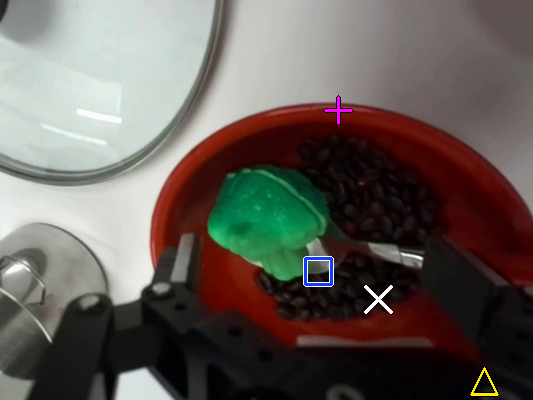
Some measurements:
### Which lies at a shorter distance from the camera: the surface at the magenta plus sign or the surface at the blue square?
The surface at the magenta plus sign.

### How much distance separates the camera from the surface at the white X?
8.9 in.

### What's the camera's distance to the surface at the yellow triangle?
3.1 in.

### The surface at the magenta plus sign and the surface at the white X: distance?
4.9 in.

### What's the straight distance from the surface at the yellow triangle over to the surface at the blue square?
5.2 in.

